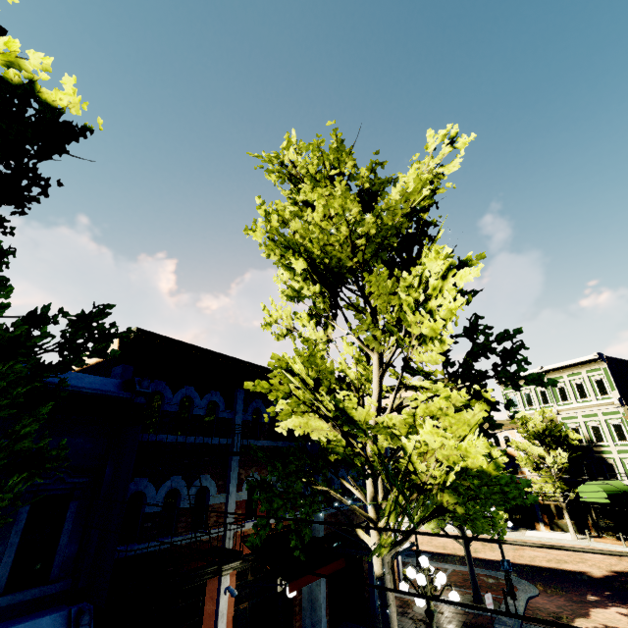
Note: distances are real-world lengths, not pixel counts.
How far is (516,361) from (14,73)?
377 inches

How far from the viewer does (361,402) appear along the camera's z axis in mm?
9773

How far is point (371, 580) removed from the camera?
14078 mm

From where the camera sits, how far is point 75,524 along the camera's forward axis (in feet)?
19.9

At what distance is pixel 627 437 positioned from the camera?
25.8 m

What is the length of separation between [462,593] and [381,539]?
13.8 metres

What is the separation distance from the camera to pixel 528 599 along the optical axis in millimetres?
14930

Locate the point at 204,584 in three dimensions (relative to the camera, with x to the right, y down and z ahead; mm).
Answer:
(-3052, 7540, 8758)

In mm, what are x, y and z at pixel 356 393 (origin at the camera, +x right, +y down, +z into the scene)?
(1406, 2634, 10344)

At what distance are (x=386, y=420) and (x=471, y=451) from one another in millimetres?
1774

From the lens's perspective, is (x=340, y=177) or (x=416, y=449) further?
(x=340, y=177)

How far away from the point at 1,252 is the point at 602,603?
25.3m

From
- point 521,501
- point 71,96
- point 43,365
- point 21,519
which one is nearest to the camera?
point 43,365

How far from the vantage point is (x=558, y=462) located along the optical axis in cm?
2652

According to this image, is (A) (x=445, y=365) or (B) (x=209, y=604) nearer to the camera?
(A) (x=445, y=365)

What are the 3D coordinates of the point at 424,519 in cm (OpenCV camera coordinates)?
(255, 474, 725)

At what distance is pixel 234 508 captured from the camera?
9.84 meters

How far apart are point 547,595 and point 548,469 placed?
15609mm

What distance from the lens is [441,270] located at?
7176mm

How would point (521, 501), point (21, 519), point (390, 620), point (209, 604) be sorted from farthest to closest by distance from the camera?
point (209, 604) → point (390, 620) → point (521, 501) → point (21, 519)

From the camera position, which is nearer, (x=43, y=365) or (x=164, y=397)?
(x=43, y=365)

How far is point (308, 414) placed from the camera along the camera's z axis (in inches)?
327

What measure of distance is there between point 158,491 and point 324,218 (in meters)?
9.19
